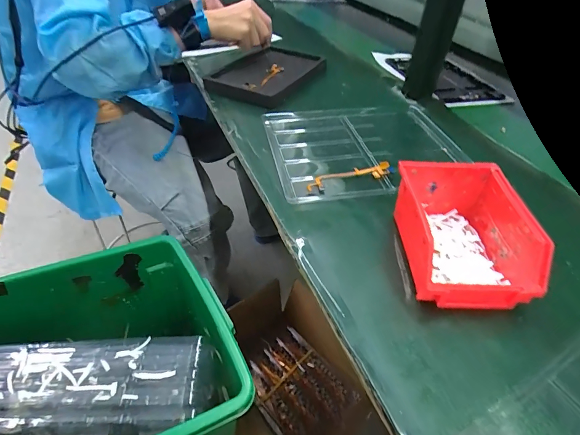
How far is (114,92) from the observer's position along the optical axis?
702 millimetres

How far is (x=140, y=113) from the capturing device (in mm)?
911

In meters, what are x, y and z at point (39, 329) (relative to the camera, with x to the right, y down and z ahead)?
(-0.412, 0.184, 0.574)

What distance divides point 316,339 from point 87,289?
0.572 metres

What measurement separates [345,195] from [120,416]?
0.374 meters

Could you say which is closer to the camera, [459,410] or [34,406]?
[459,410]

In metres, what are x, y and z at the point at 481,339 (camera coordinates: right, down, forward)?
(0.167, 0.106, 0.305)

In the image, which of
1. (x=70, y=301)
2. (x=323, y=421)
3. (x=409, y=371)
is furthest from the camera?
(x=323, y=421)

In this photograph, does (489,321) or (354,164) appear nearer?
(489,321)

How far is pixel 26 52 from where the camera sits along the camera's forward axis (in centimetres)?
75.5

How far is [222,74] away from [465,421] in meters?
0.670

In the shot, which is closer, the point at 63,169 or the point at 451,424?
the point at 451,424

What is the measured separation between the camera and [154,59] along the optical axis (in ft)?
2.074

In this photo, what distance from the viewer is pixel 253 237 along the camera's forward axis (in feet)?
4.651

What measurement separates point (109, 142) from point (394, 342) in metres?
0.789

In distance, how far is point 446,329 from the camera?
1.026 ft

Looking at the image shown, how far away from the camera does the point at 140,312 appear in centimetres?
63.6

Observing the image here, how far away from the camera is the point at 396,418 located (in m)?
0.258

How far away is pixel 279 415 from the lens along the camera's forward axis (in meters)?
0.734

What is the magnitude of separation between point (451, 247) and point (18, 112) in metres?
0.960

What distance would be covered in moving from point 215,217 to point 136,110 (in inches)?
16.33

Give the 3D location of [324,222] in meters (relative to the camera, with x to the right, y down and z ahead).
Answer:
(0.039, 0.006, 0.404)

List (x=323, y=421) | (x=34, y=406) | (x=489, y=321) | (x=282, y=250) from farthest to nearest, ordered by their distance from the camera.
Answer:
(x=282, y=250)
(x=323, y=421)
(x=34, y=406)
(x=489, y=321)
